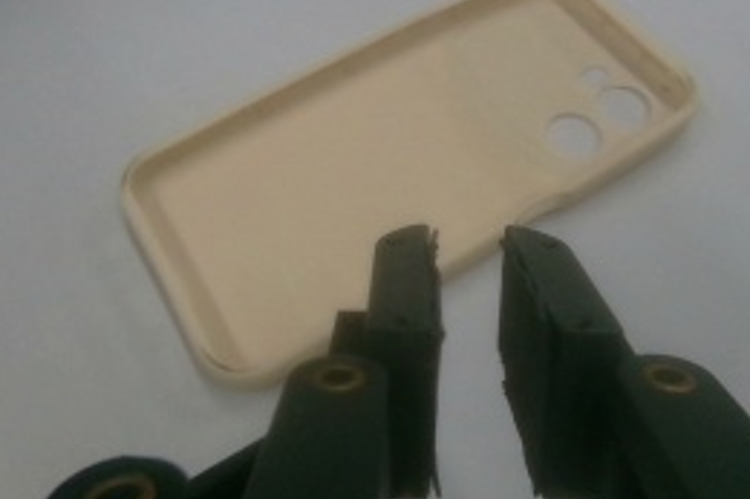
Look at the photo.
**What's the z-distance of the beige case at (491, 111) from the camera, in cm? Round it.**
Around 20cm

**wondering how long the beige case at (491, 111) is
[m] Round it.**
Around 0.17m

